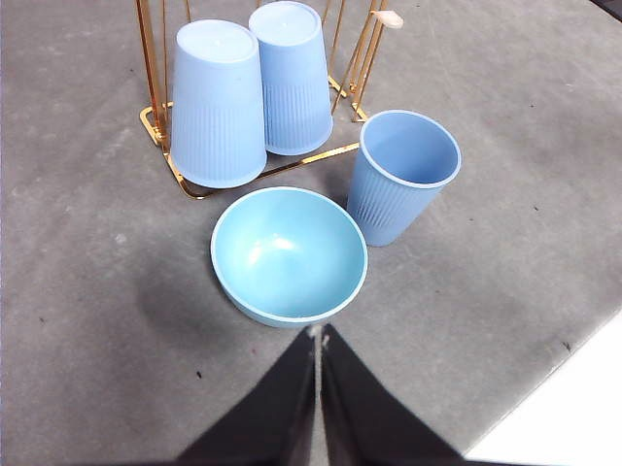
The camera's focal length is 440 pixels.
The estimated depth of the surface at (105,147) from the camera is 0.43 m.
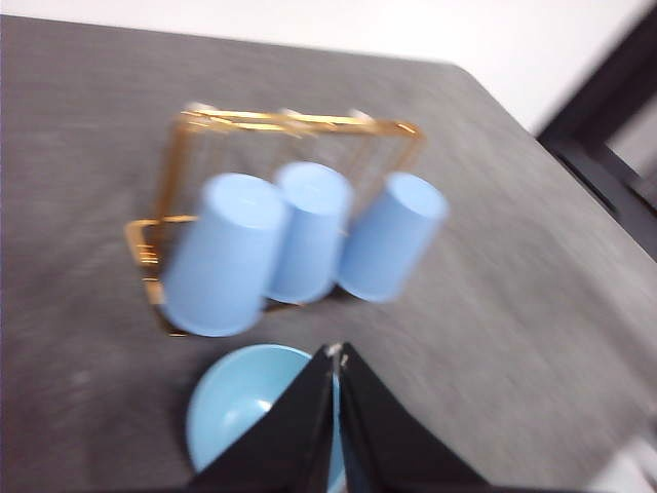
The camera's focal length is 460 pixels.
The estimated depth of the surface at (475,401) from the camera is 0.49 m.
